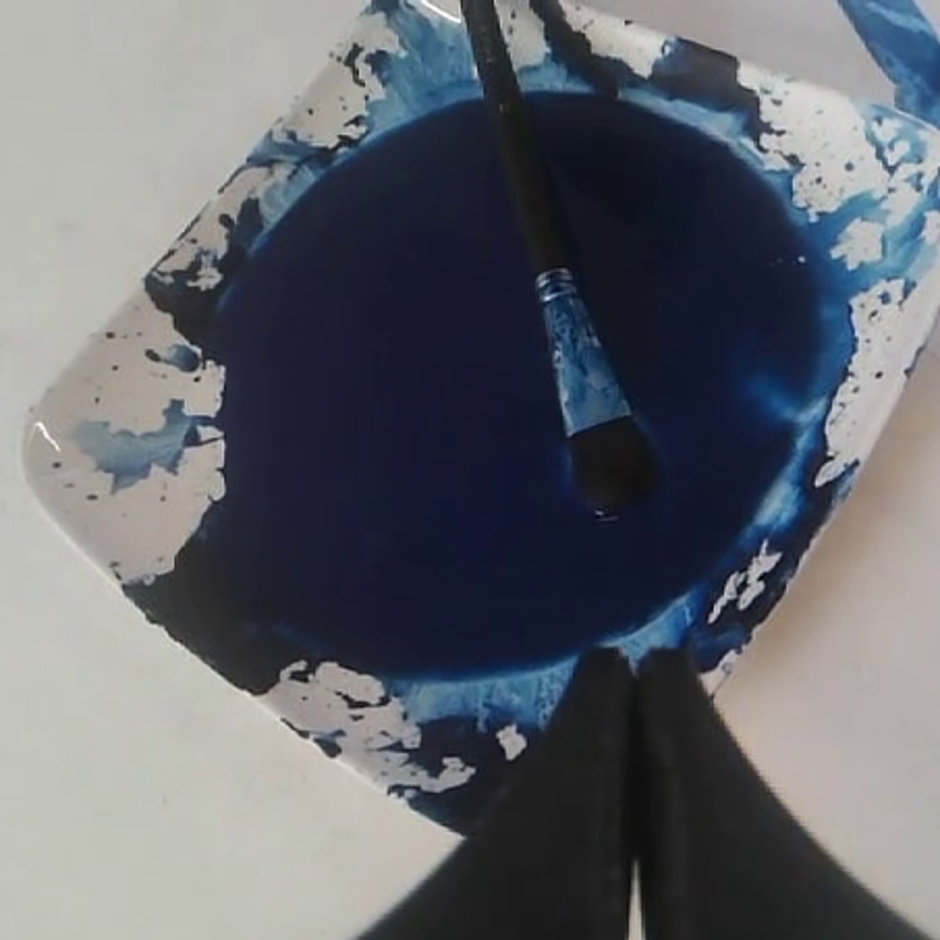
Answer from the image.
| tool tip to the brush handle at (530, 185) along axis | 23.4 cm |
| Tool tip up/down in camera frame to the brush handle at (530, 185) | Up |
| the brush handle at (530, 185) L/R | Left |
